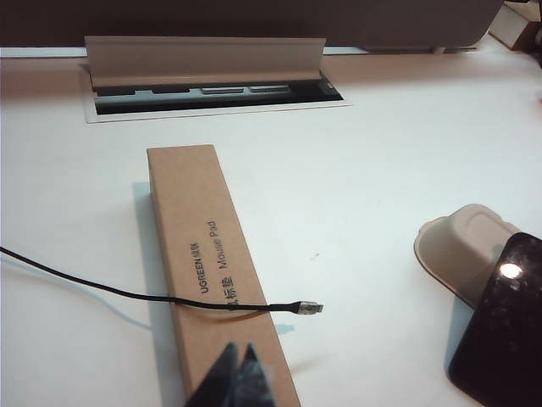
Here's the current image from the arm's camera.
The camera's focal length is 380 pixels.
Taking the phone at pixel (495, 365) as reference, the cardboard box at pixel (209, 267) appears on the left side in the photo.
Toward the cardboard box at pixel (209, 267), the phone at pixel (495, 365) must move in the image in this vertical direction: up.
